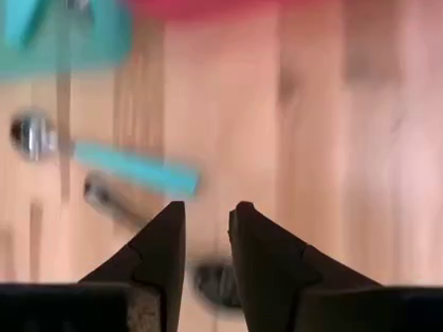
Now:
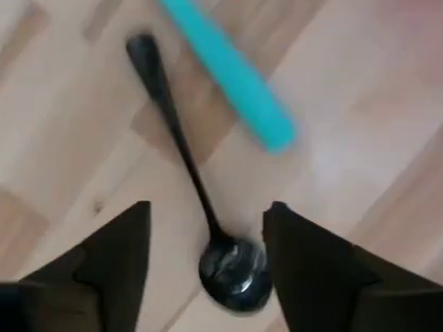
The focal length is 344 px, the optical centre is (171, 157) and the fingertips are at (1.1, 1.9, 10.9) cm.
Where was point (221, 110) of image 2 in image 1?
[152, 194]
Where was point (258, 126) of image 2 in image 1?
[174, 190]
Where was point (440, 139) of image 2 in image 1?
[279, 120]
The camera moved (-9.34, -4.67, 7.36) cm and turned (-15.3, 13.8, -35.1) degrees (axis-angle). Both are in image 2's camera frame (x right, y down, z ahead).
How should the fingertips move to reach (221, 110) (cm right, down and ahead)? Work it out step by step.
Match in image 1: (152, 194)
Lens distortion: small
With the camera's turn undone = (152, 194) rotated by (15.3, -13.8, 35.1) degrees = (79, 62)
Shift in x = 79 - 221 = -142 px
Pixels from centre = 79 - 171 = -92 px
Depth = (focal length × move right - pixels from centre × move ahead) / shift = (344 × (-9.34) - (-92) × 7.36) / (-142) = (-3212.96 - (-677.12)) / (-142) = -2535.84 / (-142) = 17.9 cm
Right of the camera = (x - centre x) × depth / focal length = (221 - 171) × 17.9 / 344 = 2.6 cm
Down from the camera = (y - centre y) × depth / focal length = (110 - 157) × 17.9 / 344 = -2.4 cm
Offset = (right, down, depth) - fingertips = (2.6, -2.4, 17.9) - (1.1, 1.9, 10.9) = (1.5, -4.3, 7.0) cm
Between the fingers? no
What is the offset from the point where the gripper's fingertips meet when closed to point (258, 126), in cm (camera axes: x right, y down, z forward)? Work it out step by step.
Match in image 1: (174, 190)
Lens distortion: small
With the camera's turn undone = (174, 190) rotated by (15.3, -13.8, 35.1) degrees = (102, 72)
Shift in x = 102 - 258 = -156 px
Pixels from centre = 102 - 171 = -69 px
Depth = (focal length × move right - pixels from centre × move ahead) / shift = (344 × (-9.34) - (-69) × 7.36) / (-156) = (-3212.96 - (-507.84)) / (-156) = -2705.12 / (-156) = 17.3 cm
Right of the camera = (x - centre x) × depth / focal length = (258 - 171) × 17.3 / 344 = 4.4 cm
Down from the camera = (y - centre y) × depth / focal length = (126 - 157) × 17.3 / 344 = -1.6 cm
Offset = (right, down, depth) - fingertips = (4.4, -1.6, 17.3) - (1.1, 1.9, 10.9) = (3.3, -3.5, 6.4) cm
Between the fingers? no
